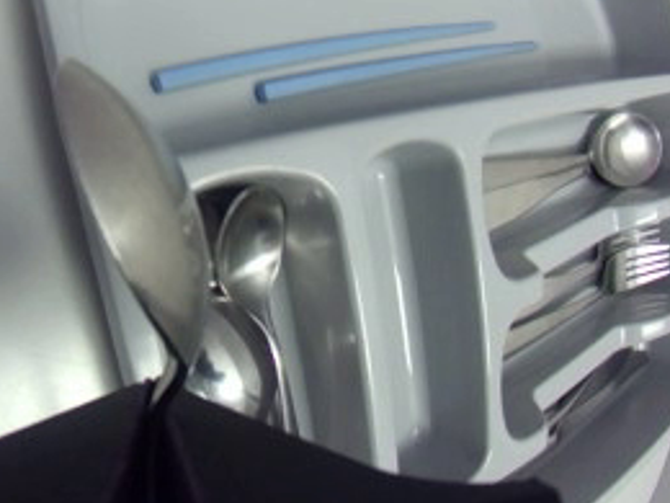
In the depth comparison of pixel (x=573, y=349) and pixel (x=104, y=308), the closer one is pixel (x=104, y=308).
From the lens, pixel (x=563, y=334) is about 0.299 metres away.
From where the picture was taken, pixel (x=323, y=370) is about 0.188 metres away.
Taking depth into account, pixel (x=346, y=432) and pixel (x=323, y=370) are 0.024 metres apart.
The distance of pixel (x=387, y=39) from pixel (x=563, y=334) is about 0.177 metres.
